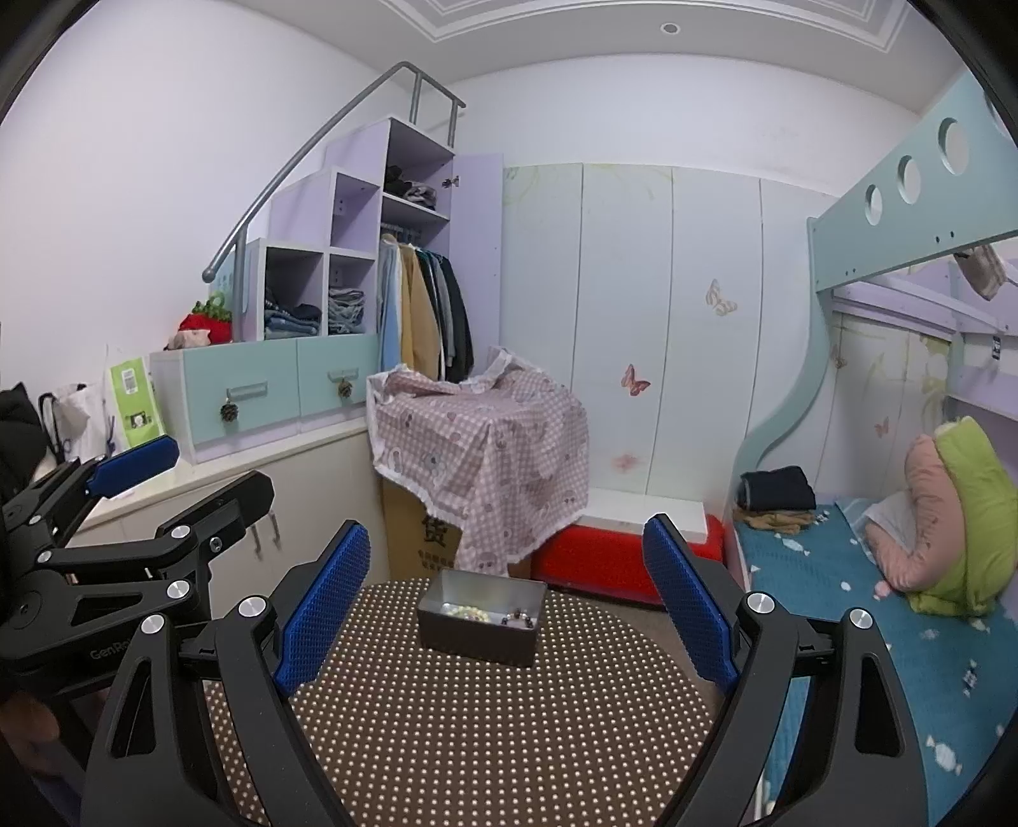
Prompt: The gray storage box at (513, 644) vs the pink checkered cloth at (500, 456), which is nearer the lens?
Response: The gray storage box

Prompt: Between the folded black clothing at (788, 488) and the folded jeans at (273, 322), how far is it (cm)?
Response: 184 cm

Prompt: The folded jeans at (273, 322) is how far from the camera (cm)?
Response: 96 cm

